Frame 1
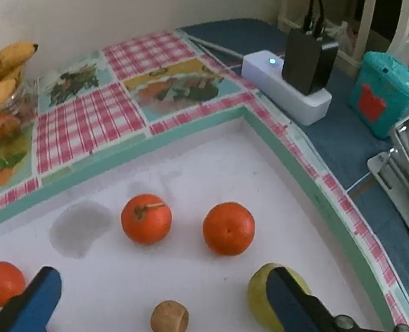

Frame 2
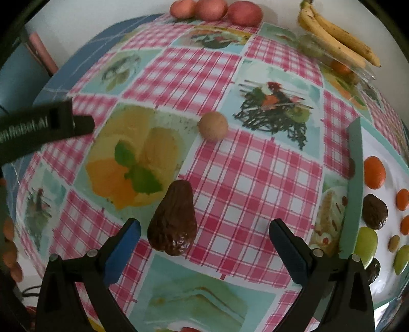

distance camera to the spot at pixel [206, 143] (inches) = 5.4
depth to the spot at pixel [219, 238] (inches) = 4.5
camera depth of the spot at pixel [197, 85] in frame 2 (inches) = 6.2
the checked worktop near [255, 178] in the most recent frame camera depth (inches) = 5.0
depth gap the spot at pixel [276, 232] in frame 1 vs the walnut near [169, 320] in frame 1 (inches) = 2.2
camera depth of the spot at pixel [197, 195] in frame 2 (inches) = 4.9
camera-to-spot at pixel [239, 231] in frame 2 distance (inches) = 4.6
